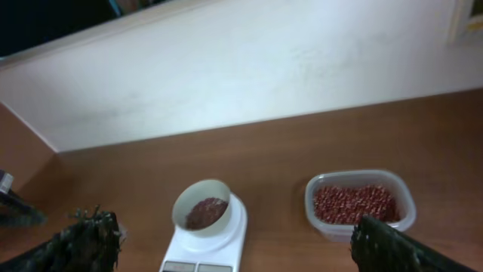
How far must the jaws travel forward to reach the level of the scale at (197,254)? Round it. 26 cm or so.
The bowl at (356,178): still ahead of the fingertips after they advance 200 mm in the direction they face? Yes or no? Yes
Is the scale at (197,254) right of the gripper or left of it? Should be left.
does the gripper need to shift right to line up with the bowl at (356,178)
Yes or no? Yes
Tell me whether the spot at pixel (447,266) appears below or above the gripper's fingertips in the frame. The spot at pixel (447,266) appears below the gripper's fingertips in the frame.
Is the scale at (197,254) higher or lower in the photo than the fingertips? The scale at (197,254) is lower in the photo.
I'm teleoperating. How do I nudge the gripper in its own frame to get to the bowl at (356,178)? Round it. The TCP reaches the bowl at (356,178) after a tool-frame translation of 21 cm to the right, 19 cm down and 30 cm forward.
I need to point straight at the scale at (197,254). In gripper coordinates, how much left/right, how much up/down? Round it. Move 8 cm to the left and 33 cm down.
